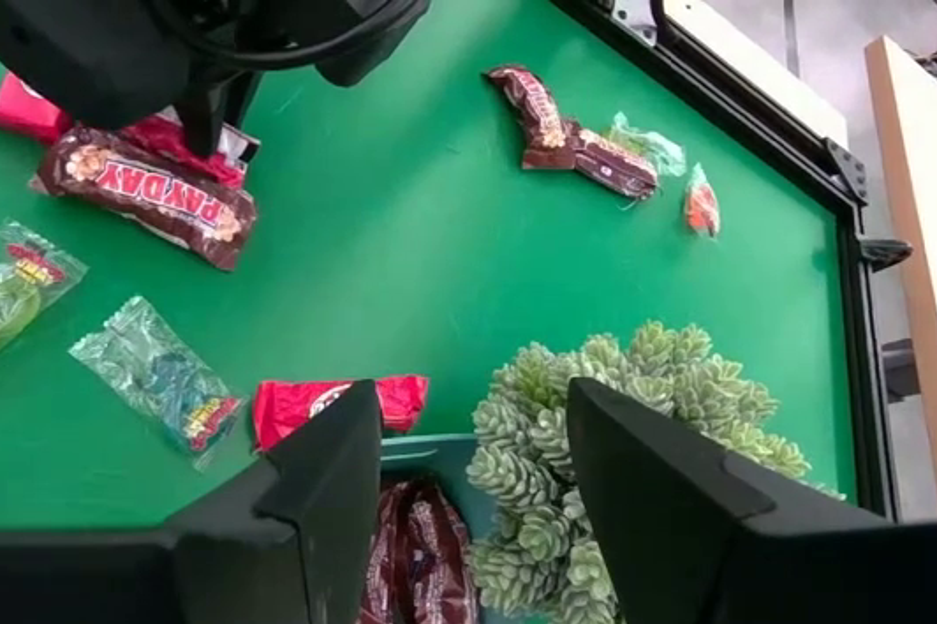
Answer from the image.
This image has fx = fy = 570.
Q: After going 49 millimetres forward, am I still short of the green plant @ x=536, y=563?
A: Yes
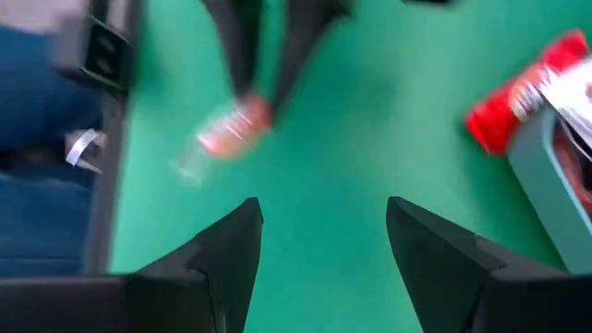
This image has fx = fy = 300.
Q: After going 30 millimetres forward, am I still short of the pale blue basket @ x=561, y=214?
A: Yes
